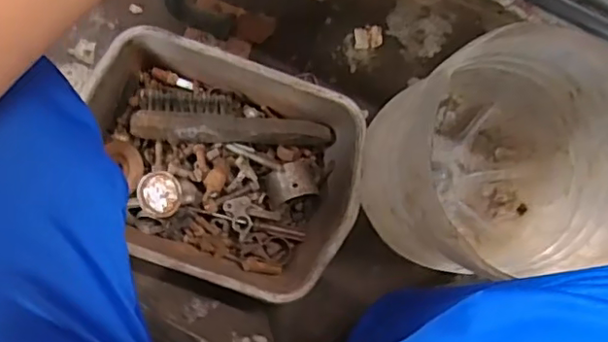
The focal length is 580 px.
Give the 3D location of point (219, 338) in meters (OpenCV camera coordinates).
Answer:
(-0.116, 0.227, 0.766)

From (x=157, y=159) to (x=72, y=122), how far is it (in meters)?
0.397

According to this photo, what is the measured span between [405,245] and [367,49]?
286 mm

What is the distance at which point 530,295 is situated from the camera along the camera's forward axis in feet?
1.278

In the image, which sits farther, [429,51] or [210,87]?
[429,51]

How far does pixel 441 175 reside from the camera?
31.88 inches

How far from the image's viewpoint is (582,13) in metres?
0.557

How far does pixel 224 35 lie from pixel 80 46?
19.7 centimetres

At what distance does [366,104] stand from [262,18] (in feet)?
0.607

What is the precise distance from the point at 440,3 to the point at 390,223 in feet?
1.089

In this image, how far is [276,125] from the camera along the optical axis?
0.732 metres

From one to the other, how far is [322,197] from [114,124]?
286 millimetres

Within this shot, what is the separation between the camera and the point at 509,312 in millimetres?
386

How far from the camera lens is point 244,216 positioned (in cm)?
72.0

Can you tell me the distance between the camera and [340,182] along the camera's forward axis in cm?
72.5

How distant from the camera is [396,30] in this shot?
84.0 cm

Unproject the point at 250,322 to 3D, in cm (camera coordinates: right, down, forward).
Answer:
(-7.6, 20.7, 77.8)

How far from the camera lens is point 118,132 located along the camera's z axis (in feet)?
2.337

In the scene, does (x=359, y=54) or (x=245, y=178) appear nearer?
(x=245, y=178)

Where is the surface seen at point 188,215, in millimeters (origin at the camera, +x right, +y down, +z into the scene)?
(-151, 57, 730)

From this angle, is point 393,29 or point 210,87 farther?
point 393,29
